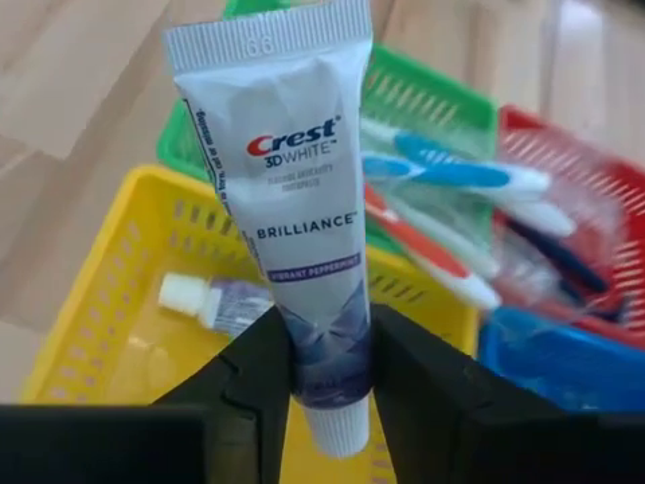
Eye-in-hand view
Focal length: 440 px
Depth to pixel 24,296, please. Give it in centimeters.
18
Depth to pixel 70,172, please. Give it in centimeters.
21
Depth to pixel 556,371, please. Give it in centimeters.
24
